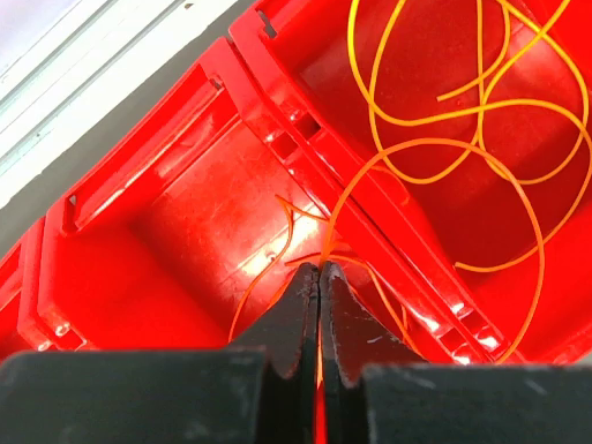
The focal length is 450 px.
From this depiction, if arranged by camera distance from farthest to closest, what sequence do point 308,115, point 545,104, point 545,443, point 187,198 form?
point 187,198
point 545,104
point 308,115
point 545,443

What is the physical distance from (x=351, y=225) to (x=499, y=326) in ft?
0.21

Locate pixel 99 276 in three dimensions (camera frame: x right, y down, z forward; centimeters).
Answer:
(-8.7, 2.4, 20.4)

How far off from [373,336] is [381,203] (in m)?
0.07

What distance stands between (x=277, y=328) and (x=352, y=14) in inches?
4.17

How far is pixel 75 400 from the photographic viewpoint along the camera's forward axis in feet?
0.11

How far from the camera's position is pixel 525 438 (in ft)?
0.10

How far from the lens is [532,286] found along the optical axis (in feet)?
0.62

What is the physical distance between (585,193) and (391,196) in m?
0.12

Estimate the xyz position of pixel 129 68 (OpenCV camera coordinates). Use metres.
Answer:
(-0.089, -0.082, 0.243)

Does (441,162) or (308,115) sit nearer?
(308,115)

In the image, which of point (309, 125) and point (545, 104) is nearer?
point (309, 125)

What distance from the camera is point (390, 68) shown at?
8.28 inches

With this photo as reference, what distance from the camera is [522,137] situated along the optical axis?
209 millimetres

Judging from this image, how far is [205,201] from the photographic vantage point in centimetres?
23.9

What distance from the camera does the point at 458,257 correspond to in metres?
0.23

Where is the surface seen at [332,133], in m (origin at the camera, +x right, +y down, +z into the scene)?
(0.012, -0.029, 0.149)

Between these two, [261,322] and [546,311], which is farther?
[546,311]

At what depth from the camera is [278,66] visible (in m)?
0.15

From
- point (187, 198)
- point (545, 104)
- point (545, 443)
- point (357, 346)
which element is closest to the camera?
point (545, 443)

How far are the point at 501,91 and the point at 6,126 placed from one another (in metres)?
0.28

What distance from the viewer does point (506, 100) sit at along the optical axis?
0.639 ft

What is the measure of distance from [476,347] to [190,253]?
15.3cm
